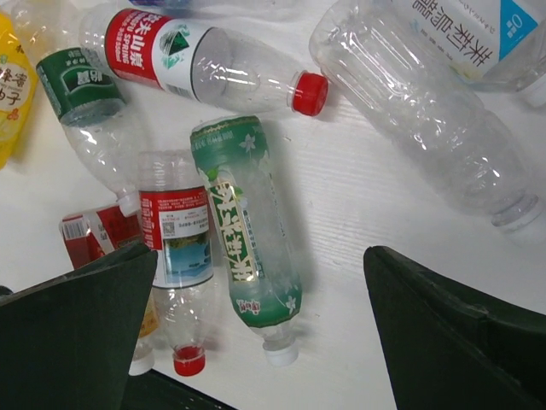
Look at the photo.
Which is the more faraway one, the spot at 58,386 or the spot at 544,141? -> the spot at 544,141
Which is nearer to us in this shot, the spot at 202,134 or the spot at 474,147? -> the spot at 474,147
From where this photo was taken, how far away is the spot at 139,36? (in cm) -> 29.9 cm
